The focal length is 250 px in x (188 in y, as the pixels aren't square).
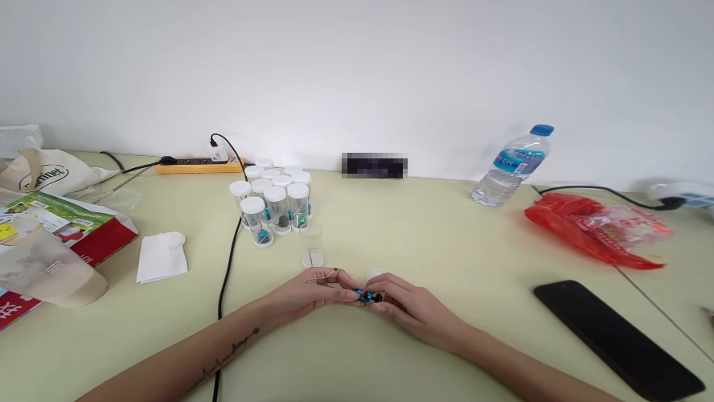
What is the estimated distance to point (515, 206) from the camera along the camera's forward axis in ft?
2.033

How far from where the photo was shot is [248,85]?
0.747m

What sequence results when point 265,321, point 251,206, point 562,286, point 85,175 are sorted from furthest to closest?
point 85,175, point 562,286, point 251,206, point 265,321

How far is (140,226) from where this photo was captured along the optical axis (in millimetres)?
447

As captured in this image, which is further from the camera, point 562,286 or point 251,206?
point 562,286

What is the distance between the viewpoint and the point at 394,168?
2.112 ft

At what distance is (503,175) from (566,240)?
18.6cm

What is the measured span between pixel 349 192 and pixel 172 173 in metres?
0.453

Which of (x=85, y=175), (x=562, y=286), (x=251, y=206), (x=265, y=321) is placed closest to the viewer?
(x=265, y=321)

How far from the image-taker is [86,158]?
614mm

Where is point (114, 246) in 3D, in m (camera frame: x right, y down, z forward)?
(-0.419, 0.106, 0.395)

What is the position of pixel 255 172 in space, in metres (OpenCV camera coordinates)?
(-0.182, -0.068, 0.430)

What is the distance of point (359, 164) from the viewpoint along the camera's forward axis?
670 millimetres

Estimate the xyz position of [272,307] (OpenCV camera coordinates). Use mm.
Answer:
(-106, 174, 311)

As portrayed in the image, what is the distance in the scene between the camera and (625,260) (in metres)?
0.494

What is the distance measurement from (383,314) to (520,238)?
355 mm

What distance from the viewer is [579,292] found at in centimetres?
43.7

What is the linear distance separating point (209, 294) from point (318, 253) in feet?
0.579

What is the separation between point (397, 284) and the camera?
0.350 meters

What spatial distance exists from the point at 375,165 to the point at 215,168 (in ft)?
1.353

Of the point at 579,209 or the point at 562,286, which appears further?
the point at 579,209

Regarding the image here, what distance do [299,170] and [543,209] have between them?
1.518 feet
